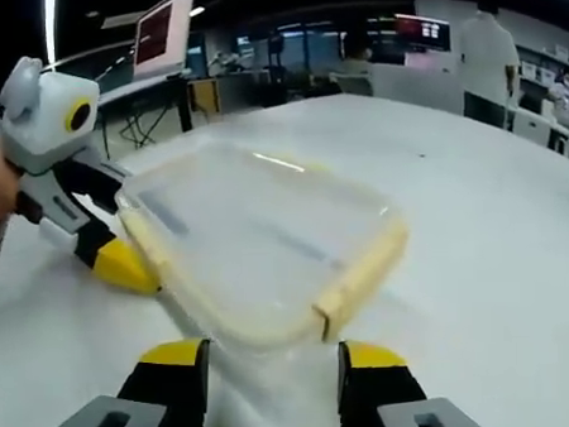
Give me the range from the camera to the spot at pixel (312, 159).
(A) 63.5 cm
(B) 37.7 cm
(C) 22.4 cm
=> (B)
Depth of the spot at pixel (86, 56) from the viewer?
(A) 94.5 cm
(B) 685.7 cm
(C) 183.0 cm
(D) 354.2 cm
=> (D)
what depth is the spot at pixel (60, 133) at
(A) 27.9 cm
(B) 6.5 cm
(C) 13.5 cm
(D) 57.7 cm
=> (C)
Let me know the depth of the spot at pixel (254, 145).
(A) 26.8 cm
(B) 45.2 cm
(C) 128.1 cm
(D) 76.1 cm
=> (B)
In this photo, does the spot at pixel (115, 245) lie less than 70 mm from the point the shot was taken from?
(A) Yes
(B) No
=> (B)
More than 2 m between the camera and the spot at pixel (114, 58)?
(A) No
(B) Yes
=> (B)
